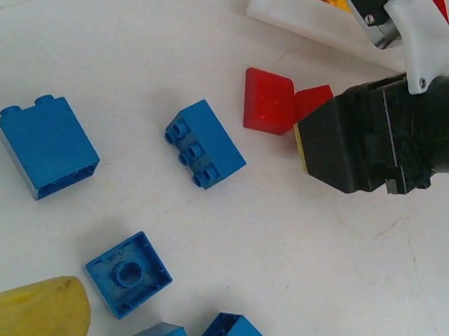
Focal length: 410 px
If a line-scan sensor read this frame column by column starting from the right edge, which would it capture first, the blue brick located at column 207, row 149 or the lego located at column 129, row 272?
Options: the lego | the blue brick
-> the blue brick
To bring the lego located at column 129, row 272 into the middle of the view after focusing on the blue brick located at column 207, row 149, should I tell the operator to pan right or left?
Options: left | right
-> left
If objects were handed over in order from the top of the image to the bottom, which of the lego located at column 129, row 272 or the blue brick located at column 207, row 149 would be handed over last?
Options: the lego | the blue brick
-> the lego
